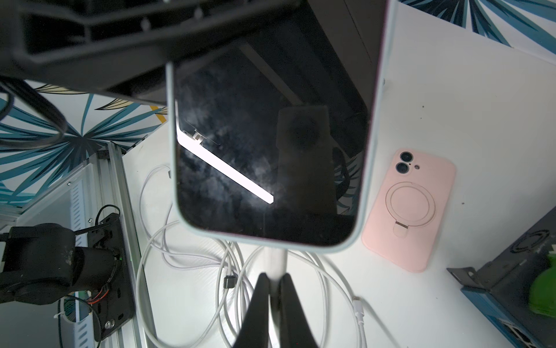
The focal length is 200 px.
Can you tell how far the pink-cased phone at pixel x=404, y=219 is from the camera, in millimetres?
Around 260 millimetres.
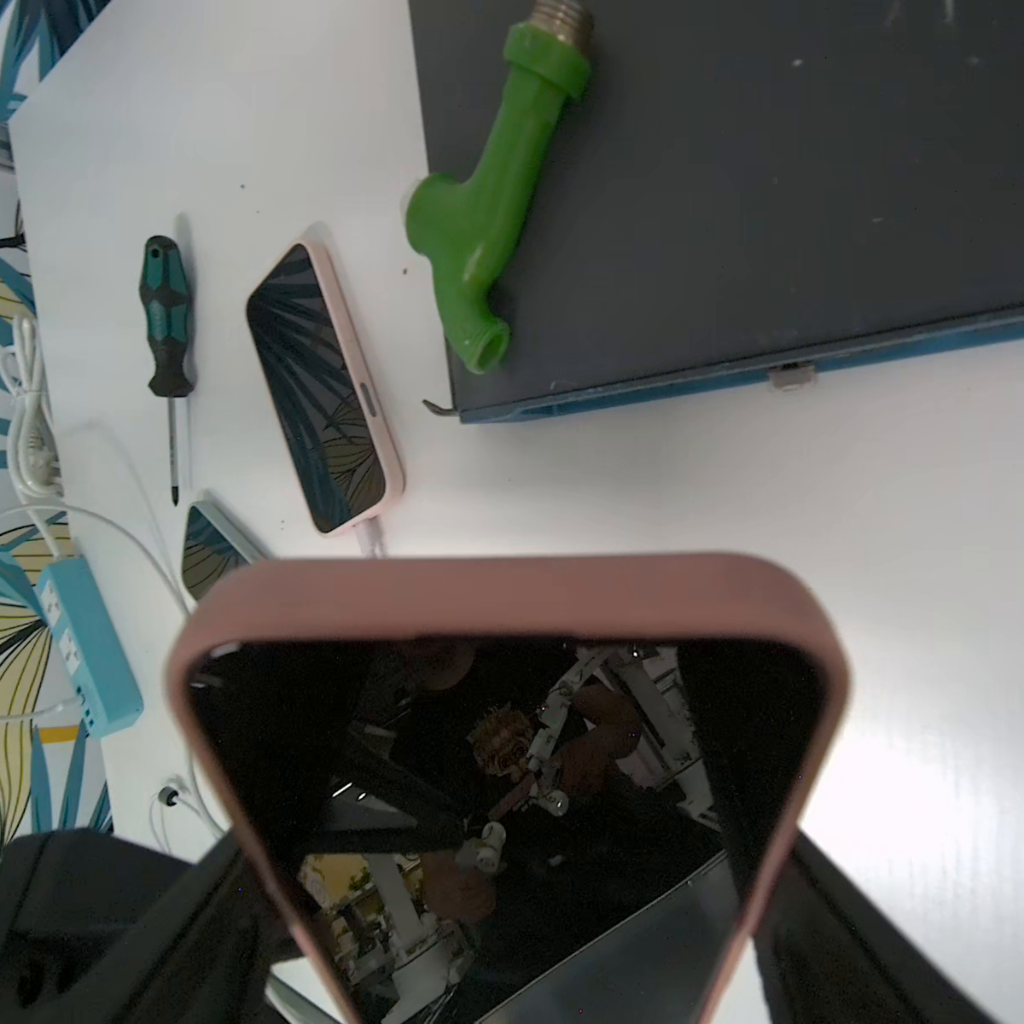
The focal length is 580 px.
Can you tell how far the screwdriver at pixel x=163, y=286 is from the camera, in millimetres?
Around 388 millimetres.
